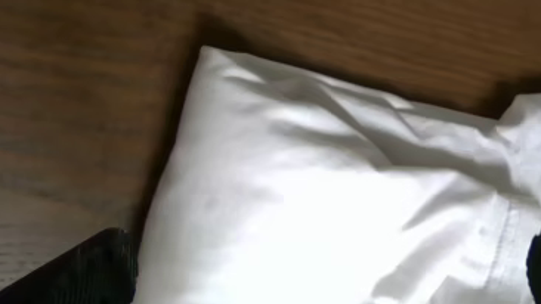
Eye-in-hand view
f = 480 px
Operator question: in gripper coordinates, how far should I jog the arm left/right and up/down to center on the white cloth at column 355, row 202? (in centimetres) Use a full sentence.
It's 1.0 cm to the right and 7.6 cm down in the gripper's frame.
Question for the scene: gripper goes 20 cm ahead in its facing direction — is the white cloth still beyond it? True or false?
false
